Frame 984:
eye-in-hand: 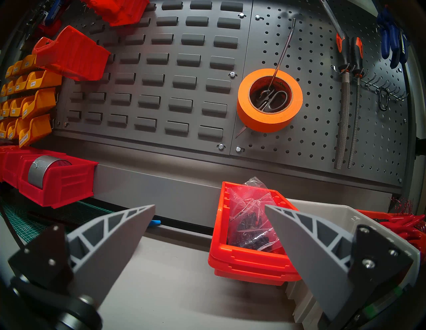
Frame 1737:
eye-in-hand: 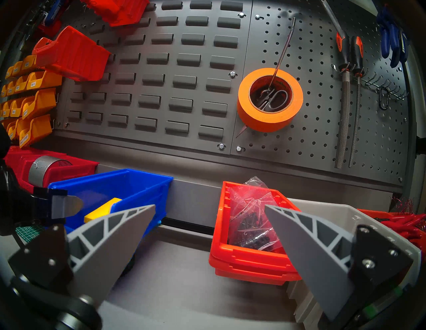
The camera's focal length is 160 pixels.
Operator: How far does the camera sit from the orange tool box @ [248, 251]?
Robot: 15.4 cm.
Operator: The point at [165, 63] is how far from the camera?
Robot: 33.8 cm.
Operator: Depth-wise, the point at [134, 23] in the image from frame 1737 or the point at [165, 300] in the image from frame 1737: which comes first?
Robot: The point at [165, 300] in the image from frame 1737.
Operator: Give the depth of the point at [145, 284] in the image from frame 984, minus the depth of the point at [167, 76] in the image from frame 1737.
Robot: -10.8 cm.
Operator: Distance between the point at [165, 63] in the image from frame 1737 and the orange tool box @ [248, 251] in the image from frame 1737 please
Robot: 38.5 cm.
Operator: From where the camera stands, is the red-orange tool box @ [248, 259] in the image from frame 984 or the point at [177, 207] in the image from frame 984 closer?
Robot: The red-orange tool box @ [248, 259] in the image from frame 984.
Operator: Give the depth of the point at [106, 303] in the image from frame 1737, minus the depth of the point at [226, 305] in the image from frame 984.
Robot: -4.0 cm.
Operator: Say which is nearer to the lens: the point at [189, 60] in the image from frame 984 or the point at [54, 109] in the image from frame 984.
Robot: The point at [189, 60] in the image from frame 984.
